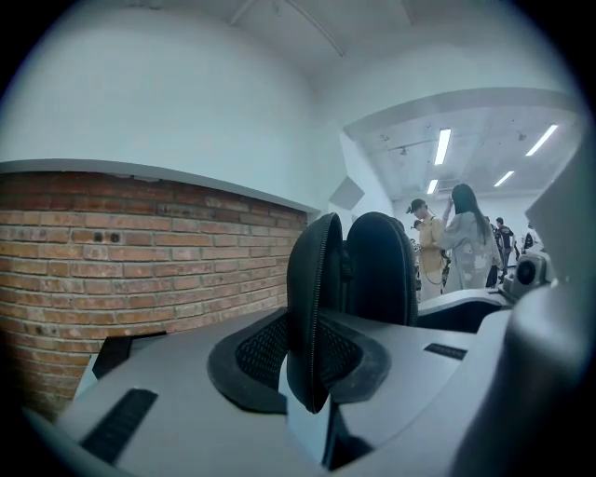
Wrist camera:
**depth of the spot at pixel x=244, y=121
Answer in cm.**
about 56.7 centimetres

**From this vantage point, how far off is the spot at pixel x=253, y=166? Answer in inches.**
about 23.9 inches

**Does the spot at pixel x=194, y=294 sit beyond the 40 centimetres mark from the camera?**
yes

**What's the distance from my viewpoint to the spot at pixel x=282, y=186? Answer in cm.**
about 74.3 centimetres

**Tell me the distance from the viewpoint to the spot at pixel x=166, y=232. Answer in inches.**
about 17.0 inches

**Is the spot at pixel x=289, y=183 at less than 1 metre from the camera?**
yes

